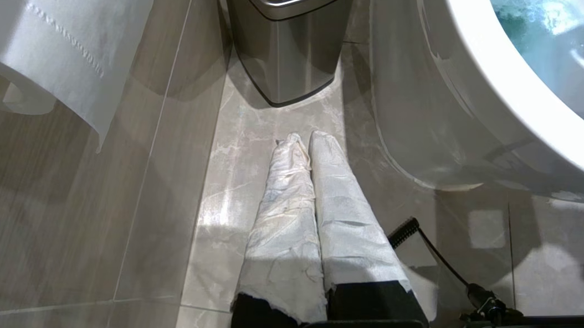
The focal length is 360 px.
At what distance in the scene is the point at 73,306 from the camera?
12.96 inches

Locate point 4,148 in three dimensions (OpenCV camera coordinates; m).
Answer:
(-0.194, -0.010, 0.230)

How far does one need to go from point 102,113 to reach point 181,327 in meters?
0.592

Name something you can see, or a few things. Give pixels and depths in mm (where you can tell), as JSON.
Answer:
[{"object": "bowl", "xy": [444, 100], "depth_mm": 440}, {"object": "toilet paper roll", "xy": [27, 28], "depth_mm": 128}, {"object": "blue water", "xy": [527, 10]}]

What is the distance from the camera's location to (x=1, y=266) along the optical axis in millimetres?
238

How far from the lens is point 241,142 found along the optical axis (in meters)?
0.785

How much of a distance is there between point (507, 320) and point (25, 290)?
517 millimetres

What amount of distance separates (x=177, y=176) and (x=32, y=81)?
45.6 cm

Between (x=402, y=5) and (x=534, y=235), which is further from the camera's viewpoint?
(x=534, y=235)

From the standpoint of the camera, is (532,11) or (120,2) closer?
(120,2)

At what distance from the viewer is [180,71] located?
1.777 feet

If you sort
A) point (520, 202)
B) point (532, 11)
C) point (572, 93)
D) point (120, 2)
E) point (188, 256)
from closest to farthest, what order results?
point (120, 2) < point (572, 93) < point (532, 11) < point (188, 256) < point (520, 202)

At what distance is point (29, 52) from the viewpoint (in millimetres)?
129

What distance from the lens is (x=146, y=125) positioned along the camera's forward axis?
17.40 inches

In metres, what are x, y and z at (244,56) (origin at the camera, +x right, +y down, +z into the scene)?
(-0.097, -0.218, 0.719)

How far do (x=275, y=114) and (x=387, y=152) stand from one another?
10.16 inches

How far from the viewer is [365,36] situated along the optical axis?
35.04 inches

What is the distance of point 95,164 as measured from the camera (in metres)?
0.342
